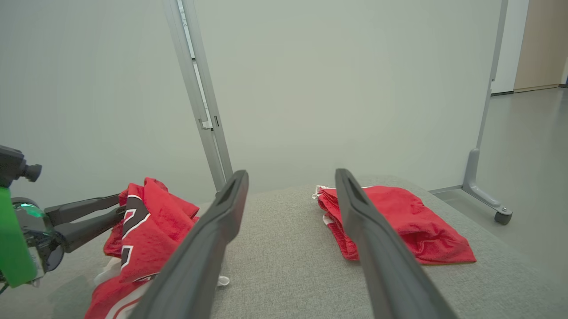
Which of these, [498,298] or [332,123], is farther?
[332,123]

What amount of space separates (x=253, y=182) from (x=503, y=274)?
1.834 feet

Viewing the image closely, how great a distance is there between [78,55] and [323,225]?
28.15 inches

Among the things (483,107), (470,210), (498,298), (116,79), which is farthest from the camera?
(470,210)

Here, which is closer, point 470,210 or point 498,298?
point 498,298

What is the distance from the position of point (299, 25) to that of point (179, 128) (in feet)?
1.375

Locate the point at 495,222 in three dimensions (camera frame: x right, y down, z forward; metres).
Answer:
(0.788, 0.234, 0.774)

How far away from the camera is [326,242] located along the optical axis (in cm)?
31.2

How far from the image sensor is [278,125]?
24.64 inches

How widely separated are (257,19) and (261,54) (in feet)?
0.272

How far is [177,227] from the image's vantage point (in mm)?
235

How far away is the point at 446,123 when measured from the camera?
0.710 metres

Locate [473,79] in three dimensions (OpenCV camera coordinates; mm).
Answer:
(609, -256, 674)

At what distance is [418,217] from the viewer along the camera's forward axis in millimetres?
304

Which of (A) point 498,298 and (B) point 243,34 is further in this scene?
(B) point 243,34

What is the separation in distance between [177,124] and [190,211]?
0.387 m

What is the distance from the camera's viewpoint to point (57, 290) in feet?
0.901

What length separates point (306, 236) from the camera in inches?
12.83

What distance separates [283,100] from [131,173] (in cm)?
48.3

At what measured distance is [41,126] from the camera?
56.7 centimetres

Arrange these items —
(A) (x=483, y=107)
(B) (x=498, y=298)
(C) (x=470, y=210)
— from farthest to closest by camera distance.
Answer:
(C) (x=470, y=210) → (A) (x=483, y=107) → (B) (x=498, y=298)

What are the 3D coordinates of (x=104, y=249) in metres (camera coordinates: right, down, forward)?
(-0.198, 0.100, 0.236)

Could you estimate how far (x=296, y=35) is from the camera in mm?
567
